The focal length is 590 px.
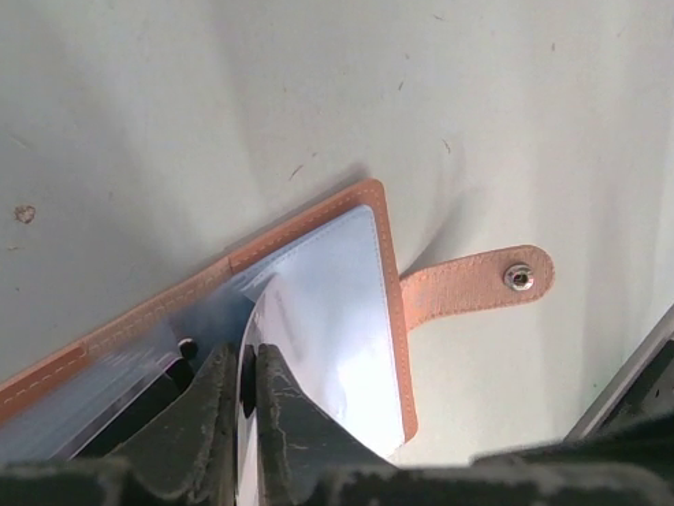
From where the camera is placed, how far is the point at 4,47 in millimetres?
104

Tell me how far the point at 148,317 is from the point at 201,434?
58mm

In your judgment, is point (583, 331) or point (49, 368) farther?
point (583, 331)

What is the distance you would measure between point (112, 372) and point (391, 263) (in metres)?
0.100

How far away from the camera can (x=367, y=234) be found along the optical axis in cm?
18.6

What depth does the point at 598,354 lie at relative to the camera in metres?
0.367

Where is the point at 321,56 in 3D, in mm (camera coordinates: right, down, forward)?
(-5, -53, 162)

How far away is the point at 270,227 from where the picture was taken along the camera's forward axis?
16.0 cm

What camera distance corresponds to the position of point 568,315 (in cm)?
32.0

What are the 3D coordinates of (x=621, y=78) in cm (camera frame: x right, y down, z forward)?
(13.3, -8.2, 30.5)

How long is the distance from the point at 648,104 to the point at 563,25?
11.0cm

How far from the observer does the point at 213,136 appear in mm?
141

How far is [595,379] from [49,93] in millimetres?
354

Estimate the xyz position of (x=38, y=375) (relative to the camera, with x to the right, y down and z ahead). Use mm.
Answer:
(-64, 26, 117)

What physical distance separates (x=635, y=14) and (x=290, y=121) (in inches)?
8.59

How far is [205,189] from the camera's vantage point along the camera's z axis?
0.142 m

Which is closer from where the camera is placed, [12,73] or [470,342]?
[12,73]

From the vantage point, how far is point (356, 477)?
0.108 ft

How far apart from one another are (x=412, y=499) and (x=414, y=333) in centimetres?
19.1

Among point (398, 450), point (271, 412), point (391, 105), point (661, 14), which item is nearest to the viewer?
point (271, 412)

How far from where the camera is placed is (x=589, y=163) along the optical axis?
299 millimetres

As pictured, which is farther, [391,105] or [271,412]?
[391,105]

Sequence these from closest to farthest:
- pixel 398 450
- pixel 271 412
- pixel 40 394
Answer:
pixel 271 412 → pixel 40 394 → pixel 398 450
